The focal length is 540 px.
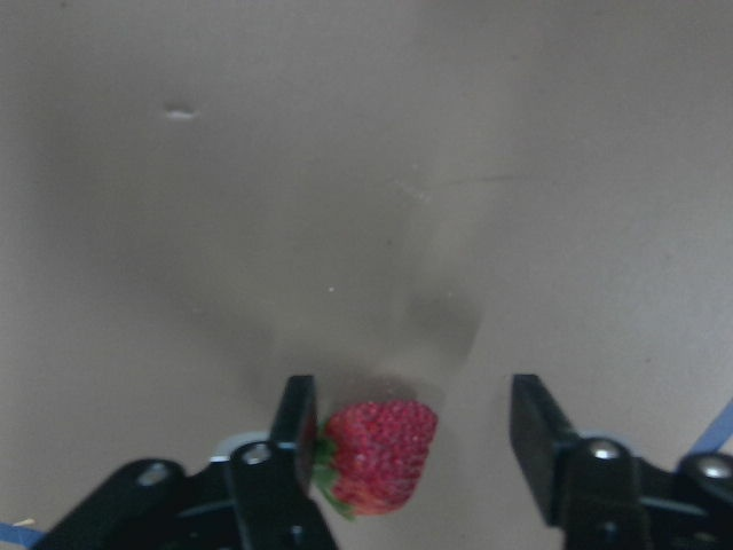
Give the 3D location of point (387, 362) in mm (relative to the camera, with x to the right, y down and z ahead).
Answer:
(3, 26, 156)

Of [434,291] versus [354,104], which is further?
[434,291]

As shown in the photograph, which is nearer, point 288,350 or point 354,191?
point 354,191

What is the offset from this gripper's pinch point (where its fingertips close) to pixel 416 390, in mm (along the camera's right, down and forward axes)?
(1, -4, 2)

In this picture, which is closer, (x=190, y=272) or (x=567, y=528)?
(x=567, y=528)

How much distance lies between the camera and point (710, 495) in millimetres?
94

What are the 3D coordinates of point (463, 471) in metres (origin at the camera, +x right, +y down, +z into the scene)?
(0.029, 0.065, 0.177)

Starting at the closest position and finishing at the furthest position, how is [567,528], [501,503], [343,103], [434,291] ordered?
1. [567,528]
2. [343,103]
3. [434,291]
4. [501,503]

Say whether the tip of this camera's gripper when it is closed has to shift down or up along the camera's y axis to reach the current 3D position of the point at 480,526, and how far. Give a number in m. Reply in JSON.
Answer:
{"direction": "down", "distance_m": 0.051}

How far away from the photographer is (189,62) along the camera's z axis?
0.119m

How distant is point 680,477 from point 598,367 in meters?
0.057

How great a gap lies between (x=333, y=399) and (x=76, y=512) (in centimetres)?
8.0

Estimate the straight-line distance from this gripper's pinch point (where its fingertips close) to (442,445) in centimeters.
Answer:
2.2

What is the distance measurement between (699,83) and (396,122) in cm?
7.1

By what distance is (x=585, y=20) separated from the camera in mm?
118

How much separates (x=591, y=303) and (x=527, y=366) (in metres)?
0.026

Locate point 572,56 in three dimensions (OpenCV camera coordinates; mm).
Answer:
(44, -49, 121)

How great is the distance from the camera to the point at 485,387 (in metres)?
0.161

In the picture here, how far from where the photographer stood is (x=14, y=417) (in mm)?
162

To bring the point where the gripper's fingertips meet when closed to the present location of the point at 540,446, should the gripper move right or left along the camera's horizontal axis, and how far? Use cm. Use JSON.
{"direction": "right", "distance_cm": 2.7}

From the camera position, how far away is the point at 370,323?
150 millimetres

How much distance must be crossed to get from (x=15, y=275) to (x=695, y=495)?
165 mm

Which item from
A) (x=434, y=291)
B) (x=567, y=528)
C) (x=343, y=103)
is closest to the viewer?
(x=567, y=528)

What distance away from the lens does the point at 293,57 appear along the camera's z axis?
11.9 centimetres

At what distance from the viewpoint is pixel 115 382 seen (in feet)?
0.514

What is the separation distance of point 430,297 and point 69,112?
0.099m

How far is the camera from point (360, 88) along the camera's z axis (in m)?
0.122
